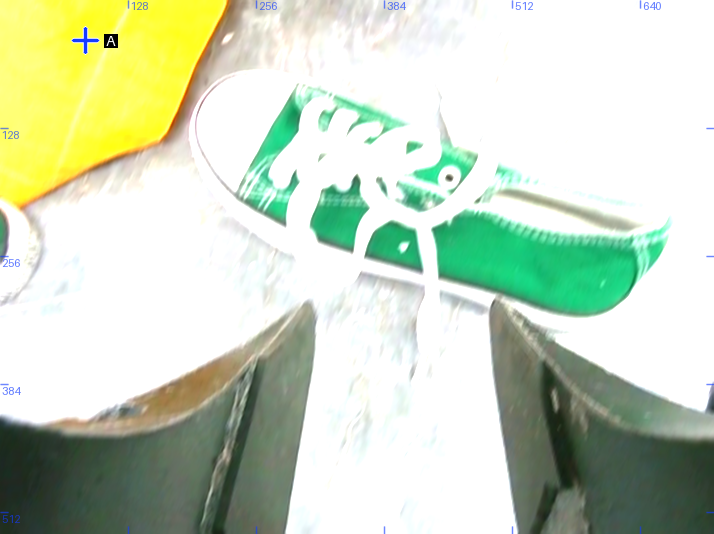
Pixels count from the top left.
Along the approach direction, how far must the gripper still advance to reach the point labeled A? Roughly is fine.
Looks like 19 centimeters.
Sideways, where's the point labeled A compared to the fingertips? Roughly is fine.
Roughly 18 centimeters to the left.
